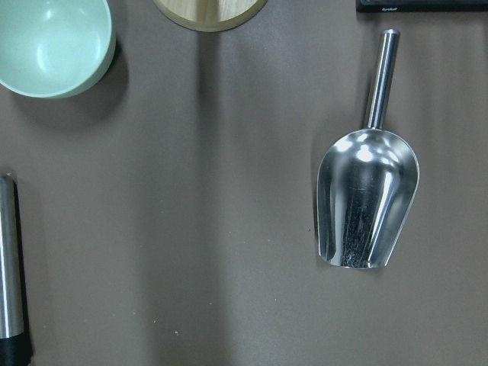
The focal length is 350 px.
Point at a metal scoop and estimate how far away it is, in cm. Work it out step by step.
Position in the image: (368, 171)
Edge pixels: (341, 138), (418, 169)
Apparent span = √((418 - 341)² + (169 - 138)²) = 83 px
Real span ≈ 7.7 cm
Distance = focal length · real span / apparent span = 350 · 7.7 / 83 = 32.5 cm
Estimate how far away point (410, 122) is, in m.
0.380
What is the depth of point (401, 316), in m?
0.374
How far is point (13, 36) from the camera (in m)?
0.368
